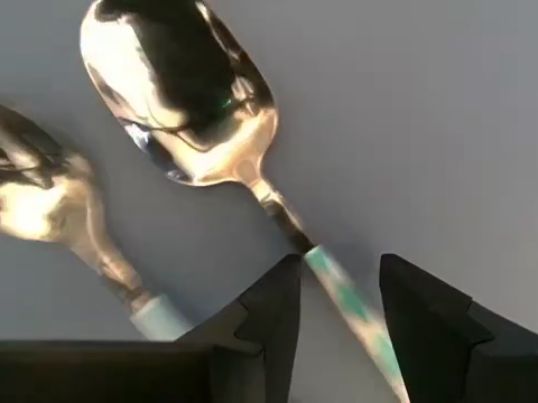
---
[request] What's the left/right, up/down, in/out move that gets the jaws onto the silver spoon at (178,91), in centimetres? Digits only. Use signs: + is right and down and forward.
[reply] -4.1, -5.1, -0.4
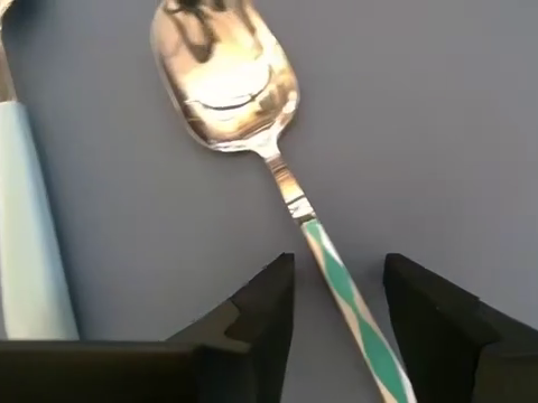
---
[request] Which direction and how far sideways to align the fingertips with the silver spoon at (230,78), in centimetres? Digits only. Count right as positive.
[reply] -3.1
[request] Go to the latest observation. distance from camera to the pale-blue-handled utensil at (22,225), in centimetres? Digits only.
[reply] 9.7
